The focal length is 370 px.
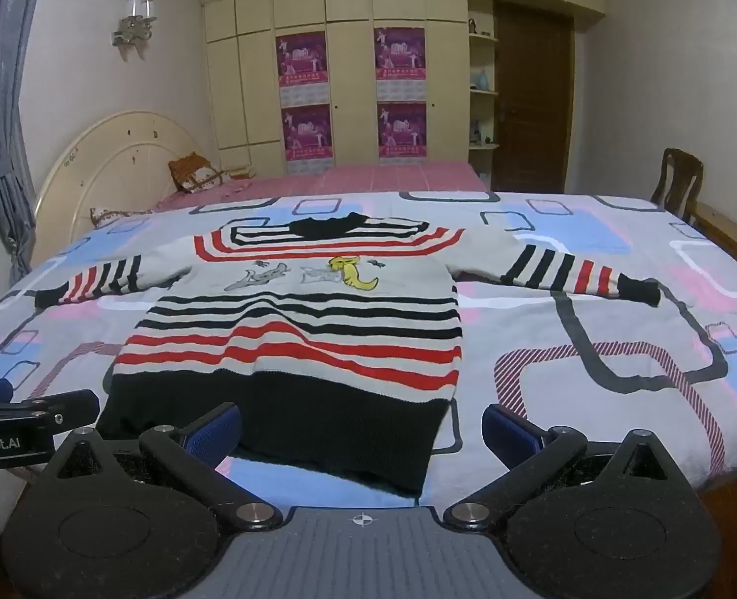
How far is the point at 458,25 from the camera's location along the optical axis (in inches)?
85.97

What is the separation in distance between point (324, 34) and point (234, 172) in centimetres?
132.9

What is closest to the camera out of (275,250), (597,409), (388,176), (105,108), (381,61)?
(597,409)

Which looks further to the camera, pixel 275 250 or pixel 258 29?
pixel 258 29

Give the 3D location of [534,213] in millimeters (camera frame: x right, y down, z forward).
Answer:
(378, -199, 762)

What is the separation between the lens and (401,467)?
0.848 ft

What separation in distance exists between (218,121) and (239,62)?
0.534 metres

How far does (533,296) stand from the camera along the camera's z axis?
1.537ft

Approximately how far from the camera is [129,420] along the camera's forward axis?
28.5 centimetres

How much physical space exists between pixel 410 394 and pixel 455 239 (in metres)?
0.376

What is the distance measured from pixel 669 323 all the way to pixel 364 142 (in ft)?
8.901

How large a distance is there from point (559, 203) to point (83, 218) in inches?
71.60

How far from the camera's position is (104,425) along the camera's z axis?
27.9cm

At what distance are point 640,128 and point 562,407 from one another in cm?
294.4

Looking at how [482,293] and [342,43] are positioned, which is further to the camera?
[342,43]

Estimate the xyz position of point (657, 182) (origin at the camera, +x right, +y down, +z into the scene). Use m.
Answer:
(2.092, -0.884, 1.939)

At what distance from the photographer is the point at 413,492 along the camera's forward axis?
24.4 cm

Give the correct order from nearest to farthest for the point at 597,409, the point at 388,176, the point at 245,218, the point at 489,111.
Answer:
the point at 597,409 < the point at 245,218 < the point at 388,176 < the point at 489,111

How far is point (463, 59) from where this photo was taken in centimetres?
234.7

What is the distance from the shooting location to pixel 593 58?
7.747 feet

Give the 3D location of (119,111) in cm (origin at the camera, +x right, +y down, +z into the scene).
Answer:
(-134.7, -105.0, 145.8)

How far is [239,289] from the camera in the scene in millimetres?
511

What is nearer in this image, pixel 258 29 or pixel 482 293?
pixel 482 293
